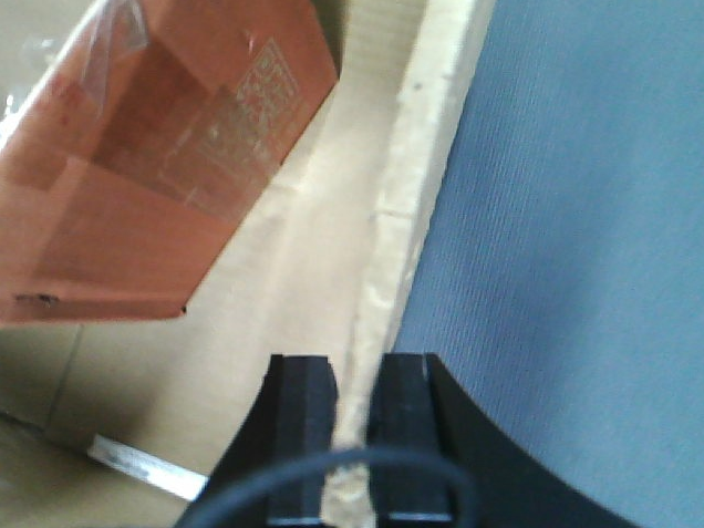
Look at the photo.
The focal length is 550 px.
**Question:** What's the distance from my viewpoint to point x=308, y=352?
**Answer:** 289 millimeters

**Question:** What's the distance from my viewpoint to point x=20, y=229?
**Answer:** 160 millimeters

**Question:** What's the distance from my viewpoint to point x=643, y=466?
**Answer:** 273 millimeters

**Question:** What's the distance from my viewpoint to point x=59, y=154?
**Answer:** 158 millimeters

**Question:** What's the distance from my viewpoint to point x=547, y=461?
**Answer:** 280 millimeters

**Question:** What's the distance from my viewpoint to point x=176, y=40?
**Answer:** 166 millimeters

